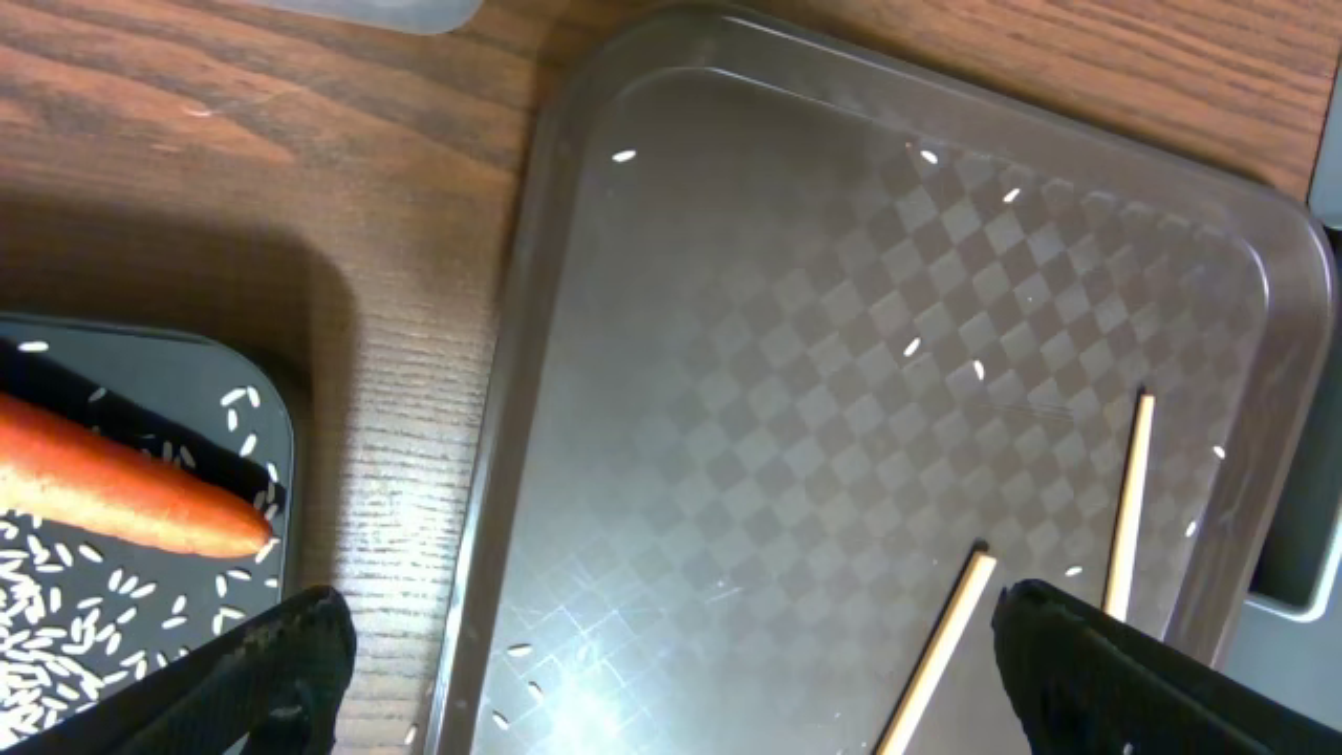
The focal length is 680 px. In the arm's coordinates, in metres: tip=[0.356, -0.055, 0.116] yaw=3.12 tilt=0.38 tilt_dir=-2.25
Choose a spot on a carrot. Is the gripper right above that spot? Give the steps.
Carrot: pixel (80, 481)
Going straight down, the gripper lands at: (579, 427)
Gap right in the picture: about -0.126 m
Gap up in the picture: about -0.005 m
Picture right, in the arm's axes = (cos(yaw), sin(yaw)) = (cos(3.12), sin(3.12)) = (-1.000, 0.022)
Picture up, in the arm's axes = (-sin(yaw), cos(yaw)) = (-0.022, -1.000)
Move = gap right * picture right + gap up * picture up = -0.126 * (-1.000, 0.022) + (-0.005) * (-0.022, -1.000) = (0.126, 0.002) m
Goal = tip + move = (0.356, -0.055) + (0.126, 0.002) = (0.482, -0.053) m
Length of the move = sqrt(0.126^2 + 0.002^2) = 0.126 m
Lined up (within 0.02 m)? 0.126 >= 0.02, so no
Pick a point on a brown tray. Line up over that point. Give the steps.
Brown tray: pixel (864, 282)
Going straight down, the gripper lands at: (579, 427)
Gap right in the picture: about 0.093 m
Gap up in the picture: about 0.045 m
Picture right, in the arm's axes = (cos(yaw), sin(yaw)) = (cos(3.12), sin(3.12)) = (-1.000, 0.022)
Picture up, in the arm's axes = (-sin(yaw), cos(yaw)) = (-0.022, -1.000)
Move = gap right * picture right + gap up * picture up = 0.093 * (-1.000, 0.022) + 0.045 * (-0.022, -1.000) = (-0.094, -0.043) m
Goal = tip + move = (0.356, -0.055) + (-0.094, -0.043) = (0.262, -0.098) m
Length of the move = sqrt((-0.094)^2 + (-0.043)^2) = 0.103 m
Lined up already (within 0.02 m)? 0.103 >= 0.02, so no
